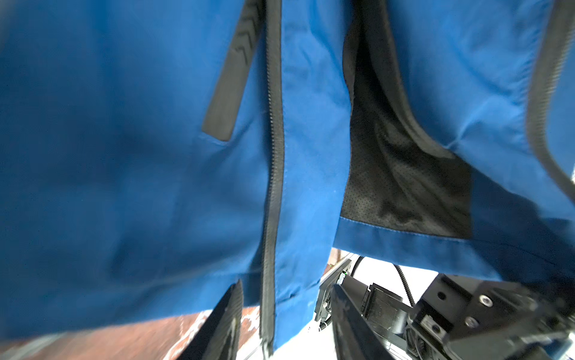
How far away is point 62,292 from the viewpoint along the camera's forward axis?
0.073 meters

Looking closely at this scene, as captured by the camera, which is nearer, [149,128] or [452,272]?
[149,128]

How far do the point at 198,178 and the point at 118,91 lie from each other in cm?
4.1

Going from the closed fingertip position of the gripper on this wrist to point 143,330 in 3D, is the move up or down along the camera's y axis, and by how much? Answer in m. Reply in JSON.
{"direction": "down", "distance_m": 0.021}

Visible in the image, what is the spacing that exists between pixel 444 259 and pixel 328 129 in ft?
0.432

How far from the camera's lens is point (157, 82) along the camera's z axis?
0.240 feet

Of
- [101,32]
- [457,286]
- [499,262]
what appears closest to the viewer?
[101,32]

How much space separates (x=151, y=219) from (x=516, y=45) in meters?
0.169

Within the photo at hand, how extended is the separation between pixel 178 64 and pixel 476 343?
0.225 meters

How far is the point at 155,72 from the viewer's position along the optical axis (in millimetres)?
72

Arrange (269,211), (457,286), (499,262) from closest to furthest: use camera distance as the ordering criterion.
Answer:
1. (269,211)
2. (499,262)
3. (457,286)

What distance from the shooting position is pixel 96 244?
2.95 inches

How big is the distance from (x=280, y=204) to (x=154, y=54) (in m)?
0.083

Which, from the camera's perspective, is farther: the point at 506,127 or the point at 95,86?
the point at 506,127

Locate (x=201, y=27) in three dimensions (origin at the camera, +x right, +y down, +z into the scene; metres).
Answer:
(-0.033, -0.055, 0.078)

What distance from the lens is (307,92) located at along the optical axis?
10.9 cm

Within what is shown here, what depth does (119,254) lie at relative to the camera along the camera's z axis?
8.0 centimetres

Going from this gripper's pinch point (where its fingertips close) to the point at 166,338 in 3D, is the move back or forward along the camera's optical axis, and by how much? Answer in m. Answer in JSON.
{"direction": "forward", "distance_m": 0.022}

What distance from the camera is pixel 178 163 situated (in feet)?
0.285

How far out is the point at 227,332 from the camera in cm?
6.7

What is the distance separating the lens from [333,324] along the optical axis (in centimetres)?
10.2

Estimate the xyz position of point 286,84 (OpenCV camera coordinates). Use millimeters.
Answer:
(0, -44, 101)

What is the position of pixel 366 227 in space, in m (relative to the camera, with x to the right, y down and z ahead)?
(0.074, 0.042, 0.188)

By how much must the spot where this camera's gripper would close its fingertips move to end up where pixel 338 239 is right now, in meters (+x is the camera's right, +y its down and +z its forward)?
(0.051, 0.003, 0.100)

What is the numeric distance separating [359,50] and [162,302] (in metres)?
0.185

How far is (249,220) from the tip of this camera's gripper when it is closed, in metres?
0.040

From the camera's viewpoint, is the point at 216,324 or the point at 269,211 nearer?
the point at 216,324
